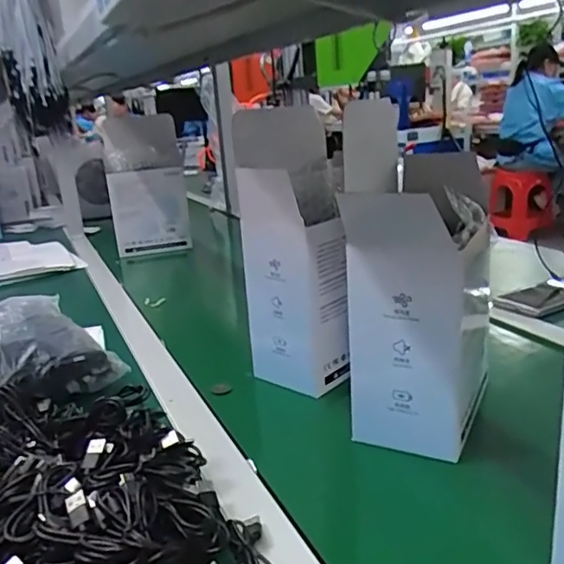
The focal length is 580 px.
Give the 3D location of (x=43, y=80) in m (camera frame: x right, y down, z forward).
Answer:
(-0.539, -0.455, 1.323)

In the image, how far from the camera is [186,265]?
4.648ft

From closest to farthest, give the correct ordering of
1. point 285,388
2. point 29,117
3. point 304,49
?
point 285,388, point 29,117, point 304,49

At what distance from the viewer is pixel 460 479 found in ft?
1.95

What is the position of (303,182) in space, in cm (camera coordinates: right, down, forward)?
(2.1, -9.8, 58.0)

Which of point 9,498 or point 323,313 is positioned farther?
point 323,313

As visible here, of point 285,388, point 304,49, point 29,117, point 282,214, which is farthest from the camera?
point 304,49

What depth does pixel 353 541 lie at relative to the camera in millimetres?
617

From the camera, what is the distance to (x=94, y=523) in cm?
35.2

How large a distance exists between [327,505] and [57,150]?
120.6cm

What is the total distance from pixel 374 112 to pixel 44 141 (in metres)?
1.26

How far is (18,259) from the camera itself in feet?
3.93

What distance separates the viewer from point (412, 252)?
453 millimetres

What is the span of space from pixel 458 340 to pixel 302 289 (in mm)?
184

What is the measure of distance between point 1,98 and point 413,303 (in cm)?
126.5

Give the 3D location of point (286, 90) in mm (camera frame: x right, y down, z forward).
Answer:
(19, -771, 2353)

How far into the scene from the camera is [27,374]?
23.13 inches

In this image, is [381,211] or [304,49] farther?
[304,49]

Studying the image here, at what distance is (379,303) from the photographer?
1.574 feet

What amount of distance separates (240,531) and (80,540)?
119mm

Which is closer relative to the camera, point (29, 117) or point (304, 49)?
point (29, 117)

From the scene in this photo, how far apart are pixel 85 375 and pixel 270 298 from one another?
21.8 centimetres

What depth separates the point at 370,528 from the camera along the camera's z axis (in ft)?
2.01
